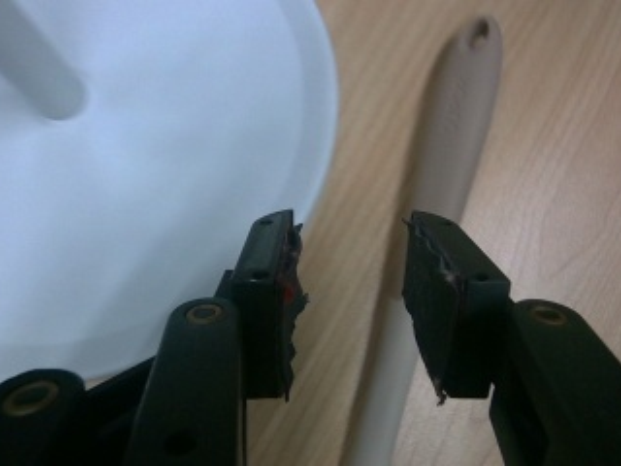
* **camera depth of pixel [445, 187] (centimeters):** 14.8
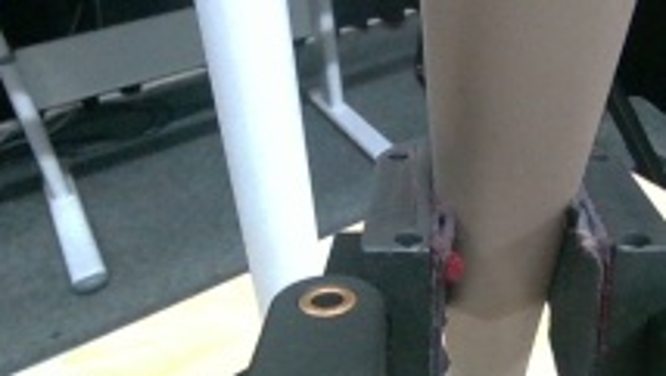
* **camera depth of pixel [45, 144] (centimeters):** 172.4
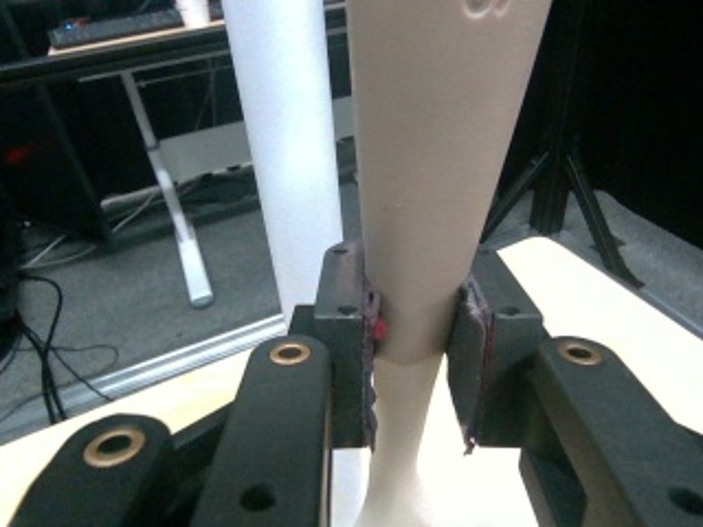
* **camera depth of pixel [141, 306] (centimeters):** 155.9
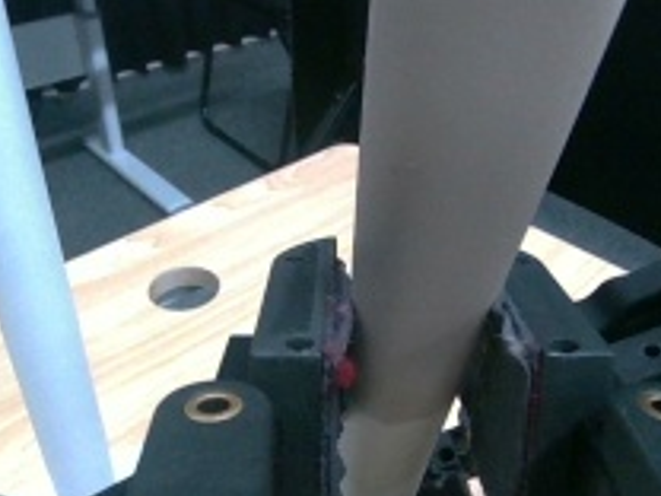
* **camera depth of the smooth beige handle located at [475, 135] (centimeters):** 6.5
